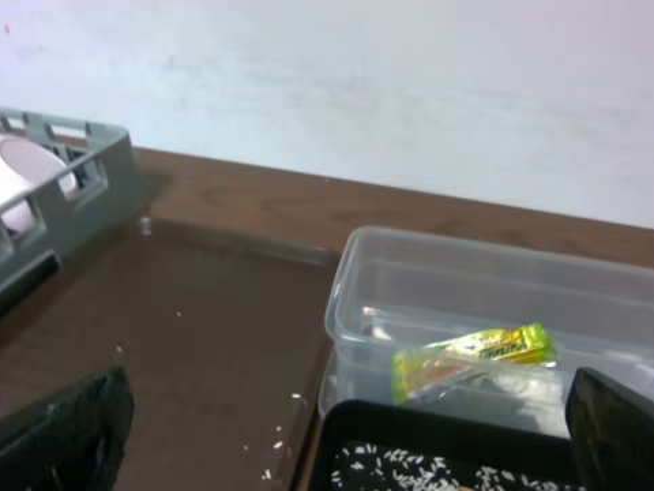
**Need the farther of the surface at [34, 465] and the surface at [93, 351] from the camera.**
the surface at [93, 351]

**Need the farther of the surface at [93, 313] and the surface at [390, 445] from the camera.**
the surface at [93, 313]

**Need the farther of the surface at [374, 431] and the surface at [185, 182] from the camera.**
the surface at [185, 182]

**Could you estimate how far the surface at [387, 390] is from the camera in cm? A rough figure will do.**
31 centimeters

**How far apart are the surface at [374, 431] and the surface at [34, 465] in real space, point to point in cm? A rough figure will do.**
29 centimeters

